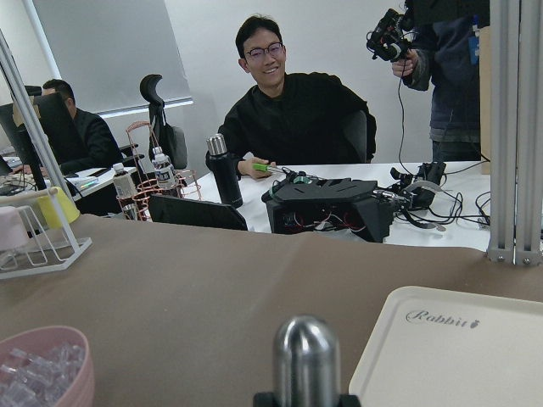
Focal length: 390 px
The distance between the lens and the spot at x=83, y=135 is 233.2 centimetres.
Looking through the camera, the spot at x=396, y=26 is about 116.4 centimetres away.
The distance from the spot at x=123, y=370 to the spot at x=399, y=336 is 38.1 centimetres.
